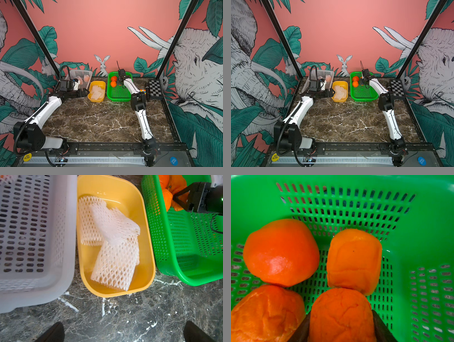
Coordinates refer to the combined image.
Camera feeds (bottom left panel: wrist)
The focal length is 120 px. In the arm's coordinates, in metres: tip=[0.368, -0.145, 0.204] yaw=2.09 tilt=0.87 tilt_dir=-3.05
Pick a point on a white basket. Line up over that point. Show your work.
White basket: pixel (7, 300)
Spot straight below the gripper: (83, 309)
Offset right in the picture ~ -0.097 m
Offset up in the picture ~ 0.020 m
Picture right, in the arm's axes = (cos(yaw), sin(yaw)) = (cos(2.09), sin(2.09)) = (-0.496, 0.868)
Picture up, in the arm's axes = (-sin(yaw), cos(yaw)) = (-0.868, -0.496)
Move = offset right * picture right + offset up * picture up = -0.097 * (-0.496, 0.868) + 0.020 * (-0.868, -0.496) = (0.031, -0.094) m
Target = tip + move = (0.368, -0.145) + (0.031, -0.094) = (0.399, -0.239) m
Length of the move = sqrt(0.031**2 + (-0.094)**2) = 0.099 m
Already lined up (within 0.02 m)? 0.099 >= 0.02, so no
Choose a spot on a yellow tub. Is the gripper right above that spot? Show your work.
Yellow tub: pixel (115, 181)
Spot straight below the gripper: (83, 309)
Offset right in the picture ~ 0.040 m
Offset up in the picture ~ 0.268 m
Picture right, in the arm's axes = (cos(yaw), sin(yaw)) = (cos(2.09), sin(2.09)) = (-0.496, 0.868)
Picture up, in the arm's axes = (-sin(yaw), cos(yaw)) = (-0.868, -0.496)
Move = offset right * picture right + offset up * picture up = 0.040 * (-0.496, 0.868) + 0.268 * (-0.868, -0.496) = (-0.252, -0.098) m
Target = tip + move = (0.368, -0.145) + (-0.252, -0.098) = (0.116, -0.243) m
Length of the move = sqrt((-0.252)**2 + (-0.098)**2) = 0.270 m
Lined up (within 0.02 m)? 0.270 >= 0.02, so no
